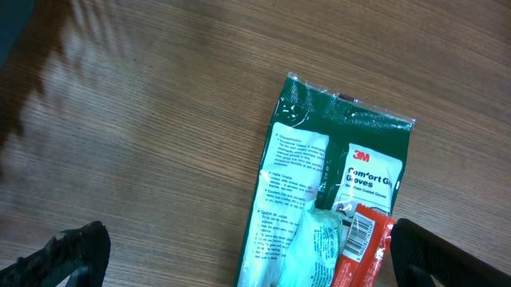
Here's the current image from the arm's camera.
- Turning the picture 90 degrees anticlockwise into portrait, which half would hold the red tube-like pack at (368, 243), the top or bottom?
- Top
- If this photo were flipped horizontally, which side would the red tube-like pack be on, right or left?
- Left
